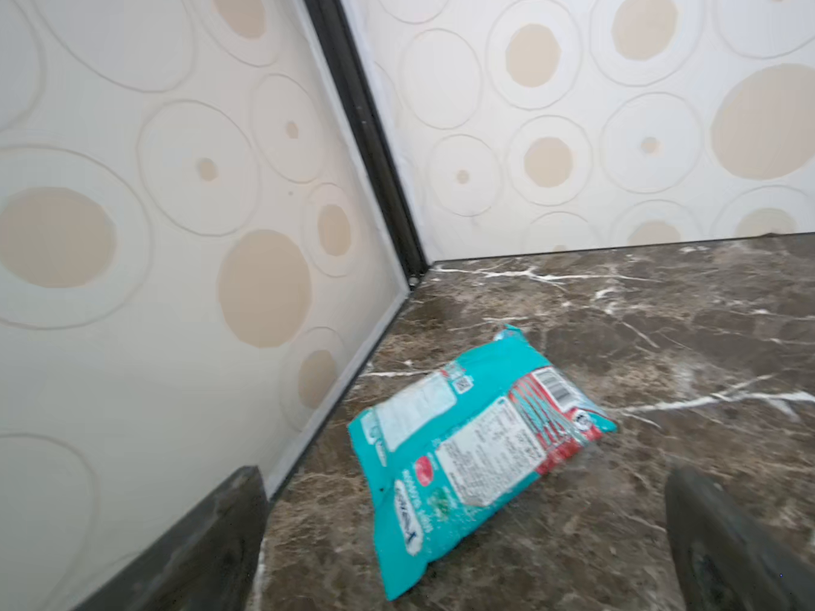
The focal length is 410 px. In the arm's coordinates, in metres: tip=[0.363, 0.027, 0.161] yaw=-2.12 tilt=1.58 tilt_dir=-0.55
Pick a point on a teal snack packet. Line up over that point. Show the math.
Teal snack packet: at (469, 436)
Spot straight below the gripper: below the image
Offset right in the image ≈ -0.031 m
Offset up in the image ≈ 0.133 m
Image right, in the arm's axes = (cos(yaw), sin(yaw)) = (cos(-2.12), sin(-2.12)) = (-0.522, -0.853)
Image up, in the arm's axes = (-sin(yaw), cos(yaw)) = (0.853, -0.522)
Move = offset right · image right + offset up · image up = -0.031 · (-0.522, -0.853) + 0.133 · (0.853, -0.522) = (0.130, -0.043) m
Goal = tip + move = (0.363, 0.027) + (0.130, -0.043) = (0.493, -0.016) m
Distance to move = √(0.130² + (-0.043)²) = 0.137 m
Already lined up (within 0.02 m)? 0.137 ≥ 0.02, so no
